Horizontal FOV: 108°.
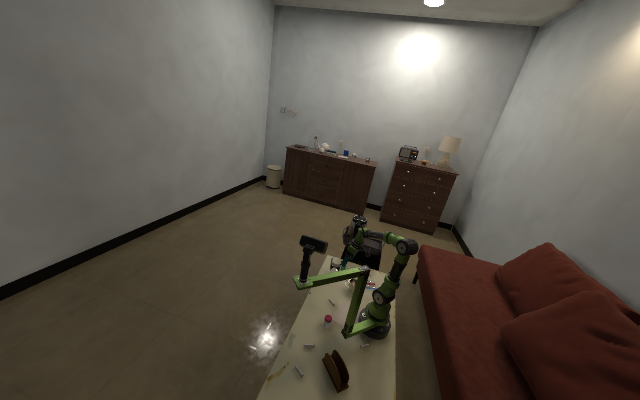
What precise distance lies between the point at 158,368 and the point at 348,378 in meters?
1.074

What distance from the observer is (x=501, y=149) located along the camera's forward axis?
2.802m

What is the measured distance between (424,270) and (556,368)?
0.985 metres

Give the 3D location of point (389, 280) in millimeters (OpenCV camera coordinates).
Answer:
(332, 385, 1109)

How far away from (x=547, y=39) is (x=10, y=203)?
4.732 m

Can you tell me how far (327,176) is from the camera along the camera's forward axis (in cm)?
354.1

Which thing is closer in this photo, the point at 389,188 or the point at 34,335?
the point at 34,335

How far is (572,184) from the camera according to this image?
169.3cm

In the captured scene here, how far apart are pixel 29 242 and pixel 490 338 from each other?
9.607ft

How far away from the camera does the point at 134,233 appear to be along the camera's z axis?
2.215 metres

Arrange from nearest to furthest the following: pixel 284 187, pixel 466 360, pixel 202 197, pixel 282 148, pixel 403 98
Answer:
pixel 466 360 < pixel 202 197 < pixel 403 98 < pixel 284 187 < pixel 282 148

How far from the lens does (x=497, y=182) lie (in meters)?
2.702

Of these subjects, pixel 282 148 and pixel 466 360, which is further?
pixel 282 148

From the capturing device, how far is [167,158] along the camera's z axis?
2.356 metres

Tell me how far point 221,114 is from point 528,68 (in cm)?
367.5

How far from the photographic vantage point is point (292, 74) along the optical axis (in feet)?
11.884

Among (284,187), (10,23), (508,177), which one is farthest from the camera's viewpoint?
(284,187)

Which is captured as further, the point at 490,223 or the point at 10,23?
the point at 490,223

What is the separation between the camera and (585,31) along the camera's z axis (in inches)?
76.74

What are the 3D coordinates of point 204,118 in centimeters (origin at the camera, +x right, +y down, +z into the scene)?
(-133.4, -94.1, 268.0)

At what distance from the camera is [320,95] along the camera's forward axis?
11.808 ft

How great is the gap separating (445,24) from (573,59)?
4.799 ft

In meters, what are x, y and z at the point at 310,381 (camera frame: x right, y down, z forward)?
(-0.039, 0.752, 0.962)
